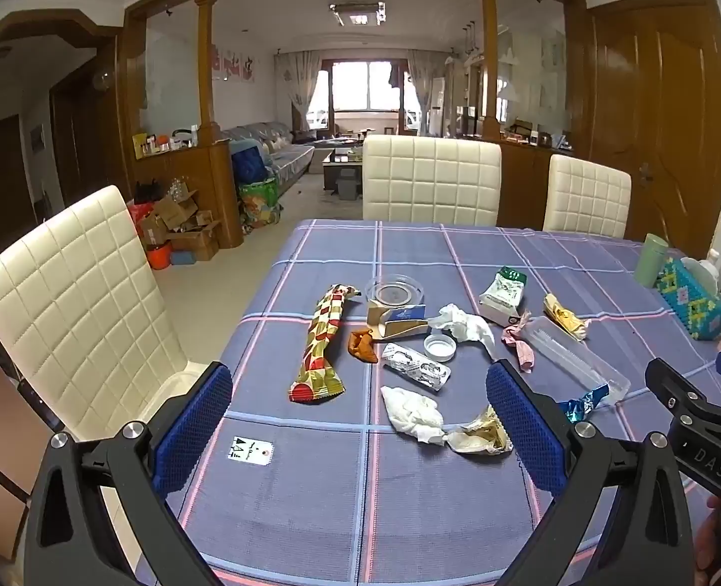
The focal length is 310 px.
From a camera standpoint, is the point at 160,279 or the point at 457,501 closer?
the point at 457,501

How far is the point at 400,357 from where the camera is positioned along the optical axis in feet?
1.111

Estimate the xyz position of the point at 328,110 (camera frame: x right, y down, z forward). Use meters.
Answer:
(-0.597, -3.395, 5.032)

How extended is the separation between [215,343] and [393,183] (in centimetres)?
119.7

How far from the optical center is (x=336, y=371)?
13.62 inches

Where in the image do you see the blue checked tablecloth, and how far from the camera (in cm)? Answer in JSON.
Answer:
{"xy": [310, 500], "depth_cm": 21.7}

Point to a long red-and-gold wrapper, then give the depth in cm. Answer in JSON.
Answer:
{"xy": [322, 343], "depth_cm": 32.8}

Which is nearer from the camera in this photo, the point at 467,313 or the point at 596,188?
the point at 467,313

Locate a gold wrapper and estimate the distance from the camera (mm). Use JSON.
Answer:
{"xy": [476, 432], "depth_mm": 253}

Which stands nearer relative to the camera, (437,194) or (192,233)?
(437,194)

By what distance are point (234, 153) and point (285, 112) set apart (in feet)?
11.357

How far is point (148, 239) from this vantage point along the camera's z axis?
6.478 feet

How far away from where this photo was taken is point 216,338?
1.480m

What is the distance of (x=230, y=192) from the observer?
2.182 m

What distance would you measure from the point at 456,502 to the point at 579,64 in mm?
2680

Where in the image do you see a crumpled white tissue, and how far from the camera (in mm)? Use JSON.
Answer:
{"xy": [411, 413], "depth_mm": 271}

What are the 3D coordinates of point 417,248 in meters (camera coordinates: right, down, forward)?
(0.113, -0.088, 0.607)

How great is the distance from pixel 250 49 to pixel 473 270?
516.3cm

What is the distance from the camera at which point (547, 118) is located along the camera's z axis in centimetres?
194.3

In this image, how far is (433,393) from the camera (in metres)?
0.317

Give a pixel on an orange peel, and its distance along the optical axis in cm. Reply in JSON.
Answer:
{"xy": [363, 346], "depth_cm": 35.8}

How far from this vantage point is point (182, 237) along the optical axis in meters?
2.052
